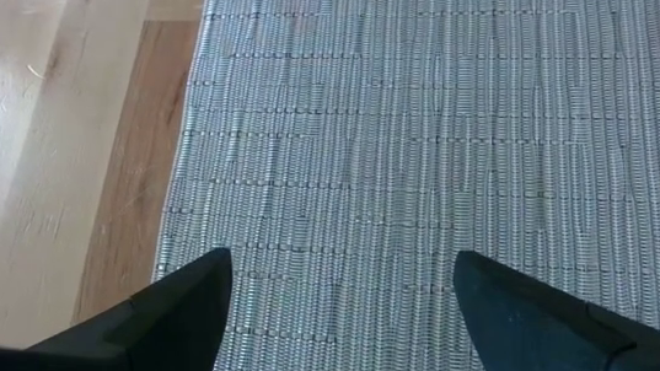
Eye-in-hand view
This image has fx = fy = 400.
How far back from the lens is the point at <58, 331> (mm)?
147 millimeters
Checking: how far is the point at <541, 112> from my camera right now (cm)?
15.2 centimeters
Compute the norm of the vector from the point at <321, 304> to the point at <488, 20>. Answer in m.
0.130 meters
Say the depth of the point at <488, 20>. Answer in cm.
16.4 centimeters
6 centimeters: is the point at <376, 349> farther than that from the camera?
yes
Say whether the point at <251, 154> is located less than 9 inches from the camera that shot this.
yes
